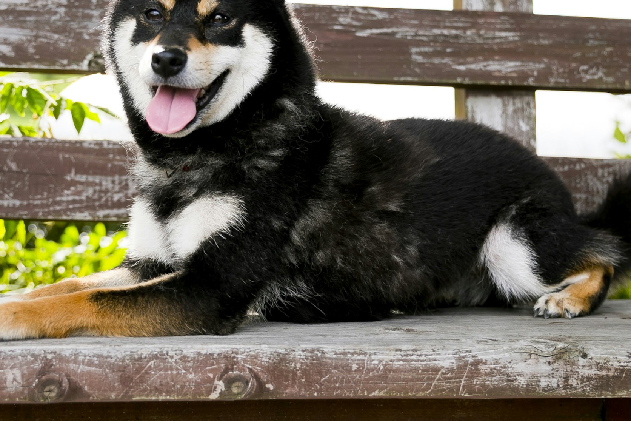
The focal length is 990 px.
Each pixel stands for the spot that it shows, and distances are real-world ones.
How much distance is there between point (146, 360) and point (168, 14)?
1.00 metres

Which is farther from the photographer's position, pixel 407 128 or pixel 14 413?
pixel 407 128

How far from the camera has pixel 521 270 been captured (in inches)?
106

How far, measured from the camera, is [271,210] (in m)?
2.32

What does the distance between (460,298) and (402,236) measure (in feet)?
1.36

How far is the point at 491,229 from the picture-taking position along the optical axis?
2.71m

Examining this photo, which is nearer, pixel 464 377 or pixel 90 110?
pixel 464 377

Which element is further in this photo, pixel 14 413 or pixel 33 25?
pixel 33 25

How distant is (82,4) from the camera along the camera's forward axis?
10.4ft

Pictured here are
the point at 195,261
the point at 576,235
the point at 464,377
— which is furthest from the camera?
the point at 576,235

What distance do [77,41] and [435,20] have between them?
1203 millimetres

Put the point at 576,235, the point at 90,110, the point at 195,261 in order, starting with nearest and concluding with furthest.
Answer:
the point at 195,261 → the point at 576,235 → the point at 90,110

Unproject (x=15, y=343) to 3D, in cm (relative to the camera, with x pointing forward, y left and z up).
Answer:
(182, 56, -24)

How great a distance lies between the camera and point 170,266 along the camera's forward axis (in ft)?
7.84

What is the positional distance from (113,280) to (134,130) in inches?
15.3

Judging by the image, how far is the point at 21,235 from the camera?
3.74m

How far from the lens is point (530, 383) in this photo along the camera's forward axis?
188 cm

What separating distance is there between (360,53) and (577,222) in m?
0.95

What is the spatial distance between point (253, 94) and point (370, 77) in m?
1.00

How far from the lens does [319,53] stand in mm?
3301

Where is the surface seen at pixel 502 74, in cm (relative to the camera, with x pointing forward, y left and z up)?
(343, -64, 47)

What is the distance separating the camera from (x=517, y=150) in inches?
113

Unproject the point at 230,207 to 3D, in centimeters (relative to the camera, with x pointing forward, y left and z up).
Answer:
(227, 20, 1)
